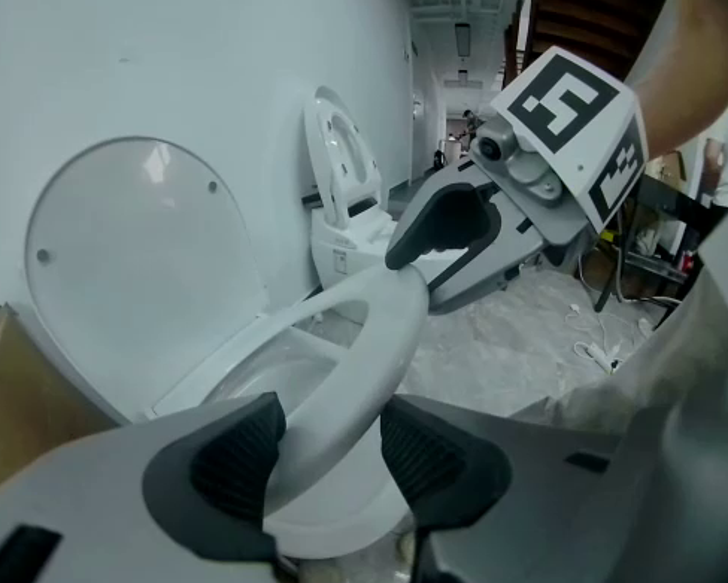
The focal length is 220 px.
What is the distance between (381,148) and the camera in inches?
63.39

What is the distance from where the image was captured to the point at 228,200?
1.128 ft

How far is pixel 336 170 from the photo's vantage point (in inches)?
28.62

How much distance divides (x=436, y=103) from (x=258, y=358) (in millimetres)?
5577

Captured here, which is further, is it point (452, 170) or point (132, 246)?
point (132, 246)

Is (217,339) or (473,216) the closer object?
(473,216)

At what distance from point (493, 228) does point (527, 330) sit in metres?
1.225

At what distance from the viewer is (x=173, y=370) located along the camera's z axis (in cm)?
28.9

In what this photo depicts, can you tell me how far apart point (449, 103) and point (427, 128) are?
306.8cm

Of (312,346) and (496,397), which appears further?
(496,397)

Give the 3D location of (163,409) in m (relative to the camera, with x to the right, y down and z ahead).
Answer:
(-0.320, 0.202, 0.261)

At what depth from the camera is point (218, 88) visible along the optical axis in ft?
1.335

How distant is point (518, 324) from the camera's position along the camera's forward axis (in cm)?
110.1

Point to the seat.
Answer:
(361, 361)

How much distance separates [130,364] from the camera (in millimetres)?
221

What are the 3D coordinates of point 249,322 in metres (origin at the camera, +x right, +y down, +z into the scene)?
(-0.240, 0.069, 0.437)

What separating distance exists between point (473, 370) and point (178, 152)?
111.5 centimetres

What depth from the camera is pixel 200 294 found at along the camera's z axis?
32.4 cm
